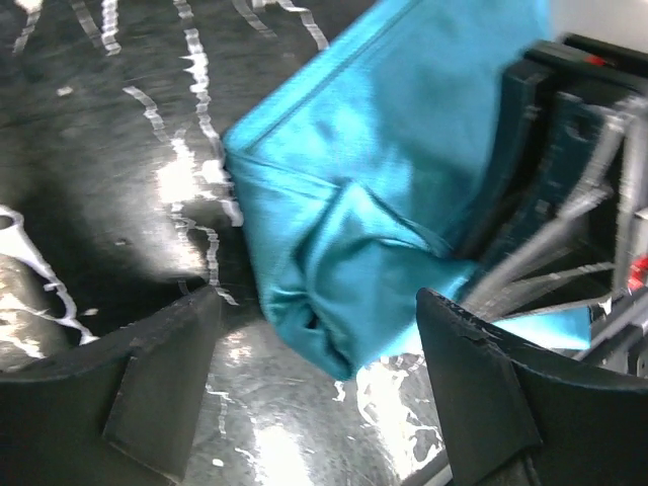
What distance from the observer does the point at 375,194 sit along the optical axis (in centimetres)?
18.3

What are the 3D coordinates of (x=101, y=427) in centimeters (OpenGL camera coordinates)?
(-3.9, -3.2, -6.8)

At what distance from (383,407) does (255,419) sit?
73mm

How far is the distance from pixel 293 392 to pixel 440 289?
0.081 m

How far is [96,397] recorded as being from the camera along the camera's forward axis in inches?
2.63

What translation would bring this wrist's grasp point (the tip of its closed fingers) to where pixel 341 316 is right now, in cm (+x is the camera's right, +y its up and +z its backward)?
(0.8, -0.8, -0.3)

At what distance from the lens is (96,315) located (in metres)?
0.134

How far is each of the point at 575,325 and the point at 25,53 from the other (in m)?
0.274

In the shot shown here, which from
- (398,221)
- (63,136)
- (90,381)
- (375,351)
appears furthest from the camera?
(398,221)

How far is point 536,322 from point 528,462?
15.3 cm

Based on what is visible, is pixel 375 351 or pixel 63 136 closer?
pixel 63 136

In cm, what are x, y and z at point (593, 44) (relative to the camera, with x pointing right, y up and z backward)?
(9.6, 7.3, -14.0)

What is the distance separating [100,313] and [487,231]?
0.161m

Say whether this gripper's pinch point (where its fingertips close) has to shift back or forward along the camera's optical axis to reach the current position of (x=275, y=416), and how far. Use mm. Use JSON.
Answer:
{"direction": "forward", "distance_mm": 27}

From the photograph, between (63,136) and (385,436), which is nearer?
(63,136)

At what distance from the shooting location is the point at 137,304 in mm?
140

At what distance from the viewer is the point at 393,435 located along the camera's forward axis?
217 mm

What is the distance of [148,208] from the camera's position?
0.450 ft

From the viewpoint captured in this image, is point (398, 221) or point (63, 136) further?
point (398, 221)

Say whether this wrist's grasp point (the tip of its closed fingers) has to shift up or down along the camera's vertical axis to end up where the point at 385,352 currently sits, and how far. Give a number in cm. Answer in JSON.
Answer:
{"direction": "down", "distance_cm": 2.2}

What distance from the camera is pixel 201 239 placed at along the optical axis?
0.148m

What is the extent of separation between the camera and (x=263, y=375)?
17.0cm

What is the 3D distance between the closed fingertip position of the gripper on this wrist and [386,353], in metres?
0.035

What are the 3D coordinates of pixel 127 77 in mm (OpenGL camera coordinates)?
(-65, 56, -128)

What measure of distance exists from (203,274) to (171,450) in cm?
6.5

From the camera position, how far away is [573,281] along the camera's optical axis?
0.180 m

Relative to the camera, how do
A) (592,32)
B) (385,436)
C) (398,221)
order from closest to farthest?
(398,221)
(385,436)
(592,32)
